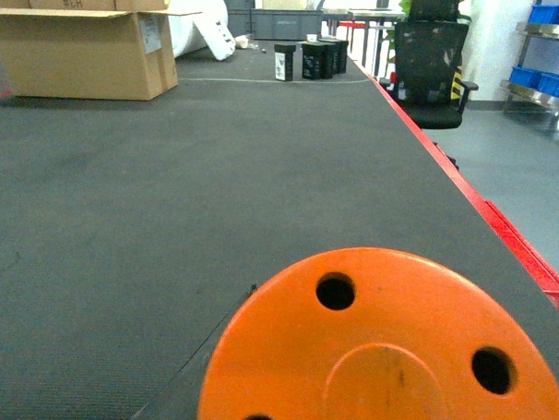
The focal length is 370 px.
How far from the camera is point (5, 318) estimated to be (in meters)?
0.39

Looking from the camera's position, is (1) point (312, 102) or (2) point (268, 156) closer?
(2) point (268, 156)

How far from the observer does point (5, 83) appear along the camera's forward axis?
4.288 ft

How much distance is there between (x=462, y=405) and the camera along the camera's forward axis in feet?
0.20

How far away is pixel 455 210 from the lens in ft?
1.94

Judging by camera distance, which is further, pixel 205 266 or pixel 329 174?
pixel 329 174

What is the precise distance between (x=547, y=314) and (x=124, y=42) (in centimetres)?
119.1

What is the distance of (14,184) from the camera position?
0.67 meters

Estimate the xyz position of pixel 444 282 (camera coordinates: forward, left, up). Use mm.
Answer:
(76, -34, -15)

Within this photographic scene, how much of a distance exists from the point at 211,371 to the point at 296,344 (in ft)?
0.05

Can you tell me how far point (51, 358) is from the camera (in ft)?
1.13

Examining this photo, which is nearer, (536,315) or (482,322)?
(482,322)

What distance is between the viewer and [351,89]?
1384 millimetres

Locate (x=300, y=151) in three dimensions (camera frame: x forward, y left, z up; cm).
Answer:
(81.4, -4.5, 12.7)

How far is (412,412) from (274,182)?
2.035 ft

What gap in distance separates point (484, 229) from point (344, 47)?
1.22 meters

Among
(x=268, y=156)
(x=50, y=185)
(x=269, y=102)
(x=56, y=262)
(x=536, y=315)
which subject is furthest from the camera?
(x=269, y=102)

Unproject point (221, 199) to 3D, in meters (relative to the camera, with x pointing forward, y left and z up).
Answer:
(0.614, 0.095, 0.016)

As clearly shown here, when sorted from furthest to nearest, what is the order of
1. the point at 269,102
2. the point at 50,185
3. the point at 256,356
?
the point at 269,102
the point at 50,185
the point at 256,356

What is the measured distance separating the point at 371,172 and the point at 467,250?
276mm

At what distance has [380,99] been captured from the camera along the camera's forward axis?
1236mm

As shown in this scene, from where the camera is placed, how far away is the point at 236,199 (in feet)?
2.02

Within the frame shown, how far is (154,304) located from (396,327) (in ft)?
1.24
